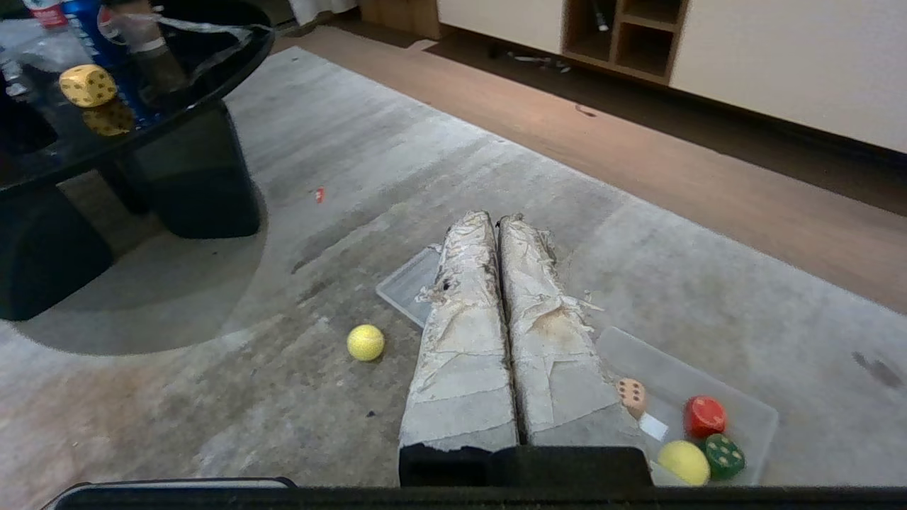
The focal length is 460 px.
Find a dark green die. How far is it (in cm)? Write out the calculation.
Position in the image: (722, 455)
Edges: (708, 461), (741, 450)
Size in the image = √((741 - 708)² + (461 - 450)²) = 35 px
Actual size ≈ 4.9 cm
Distance from the camera = focal length · actual size / size in the image = 460 · 4.9 / 35 = 64.4 cm
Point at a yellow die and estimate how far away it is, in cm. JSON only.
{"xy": [87, 86], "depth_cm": 70.4}
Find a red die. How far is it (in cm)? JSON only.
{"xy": [704, 415], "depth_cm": 67.0}
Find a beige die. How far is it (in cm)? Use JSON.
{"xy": [632, 396], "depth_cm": 70.2}
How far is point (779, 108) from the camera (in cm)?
111.4
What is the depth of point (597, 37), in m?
1.428
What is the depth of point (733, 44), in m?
1.099
